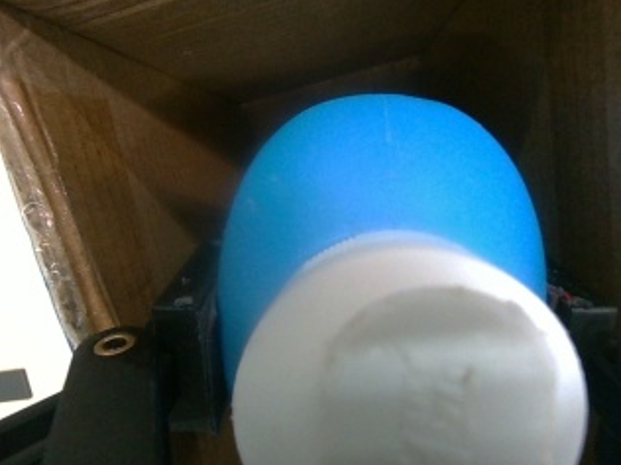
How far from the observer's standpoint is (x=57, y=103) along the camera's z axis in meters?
0.075

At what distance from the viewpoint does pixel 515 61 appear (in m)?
0.104

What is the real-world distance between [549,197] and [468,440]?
0.054 metres

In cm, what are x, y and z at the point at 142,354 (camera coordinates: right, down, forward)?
(-2.6, 1.9, 6.7)

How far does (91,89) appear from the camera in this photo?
86 mm

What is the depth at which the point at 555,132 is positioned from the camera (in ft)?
0.279

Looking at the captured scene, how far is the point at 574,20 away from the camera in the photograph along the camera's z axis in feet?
0.245

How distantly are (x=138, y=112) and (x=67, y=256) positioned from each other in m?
0.046

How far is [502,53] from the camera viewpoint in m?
0.114

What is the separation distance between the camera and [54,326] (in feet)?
0.907

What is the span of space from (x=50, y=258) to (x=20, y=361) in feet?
0.892

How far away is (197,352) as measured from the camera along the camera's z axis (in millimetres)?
73

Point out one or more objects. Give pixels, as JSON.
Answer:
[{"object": "blue-and-white bottle", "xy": [384, 293]}]

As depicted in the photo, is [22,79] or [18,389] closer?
[22,79]

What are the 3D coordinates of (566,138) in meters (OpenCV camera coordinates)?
(0.052, -0.019, 0.084)

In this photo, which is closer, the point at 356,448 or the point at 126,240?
the point at 356,448

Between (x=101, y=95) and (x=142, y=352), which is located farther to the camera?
(x=101, y=95)
